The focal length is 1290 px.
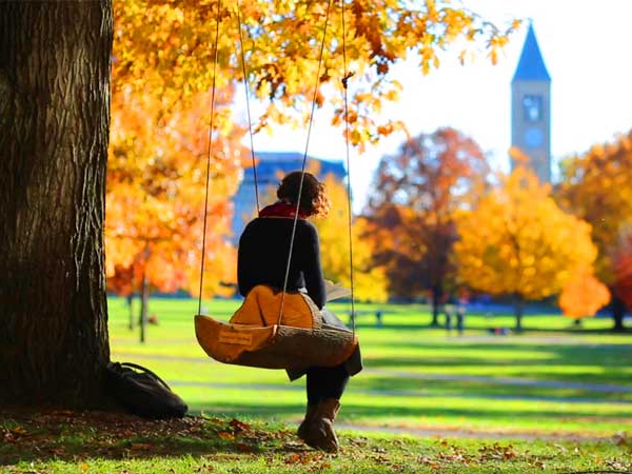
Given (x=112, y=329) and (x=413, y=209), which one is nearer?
(x=112, y=329)

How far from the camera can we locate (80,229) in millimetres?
9018

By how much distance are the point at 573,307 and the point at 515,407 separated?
41.1 m

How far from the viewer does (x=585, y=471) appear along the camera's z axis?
7915 millimetres

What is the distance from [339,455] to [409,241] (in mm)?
65298

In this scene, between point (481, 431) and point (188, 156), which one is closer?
point (481, 431)

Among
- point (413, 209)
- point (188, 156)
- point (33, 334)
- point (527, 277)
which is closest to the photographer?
point (33, 334)

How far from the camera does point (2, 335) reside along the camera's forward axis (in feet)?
29.0

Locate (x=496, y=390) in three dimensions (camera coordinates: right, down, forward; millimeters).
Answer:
(3513, 2980, 25166)

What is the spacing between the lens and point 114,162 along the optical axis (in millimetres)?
28054

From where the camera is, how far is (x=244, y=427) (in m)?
9.34

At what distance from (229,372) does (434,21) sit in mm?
17061

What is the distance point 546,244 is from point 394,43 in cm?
4843

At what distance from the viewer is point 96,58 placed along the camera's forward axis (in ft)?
29.9

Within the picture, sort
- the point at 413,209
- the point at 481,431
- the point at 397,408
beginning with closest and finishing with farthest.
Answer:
the point at 481,431 < the point at 397,408 < the point at 413,209

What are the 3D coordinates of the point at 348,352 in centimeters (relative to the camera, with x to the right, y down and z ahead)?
(19, 68, 762)

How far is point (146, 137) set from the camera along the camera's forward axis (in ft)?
95.0

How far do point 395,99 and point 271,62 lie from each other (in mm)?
1336

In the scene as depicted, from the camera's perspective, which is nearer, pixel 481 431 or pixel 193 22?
pixel 193 22

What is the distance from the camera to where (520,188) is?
64546 mm

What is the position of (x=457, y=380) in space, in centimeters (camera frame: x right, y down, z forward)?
(300, 304, 2740)

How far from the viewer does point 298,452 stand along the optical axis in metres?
8.47

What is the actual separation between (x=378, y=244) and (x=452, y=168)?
6.13 meters
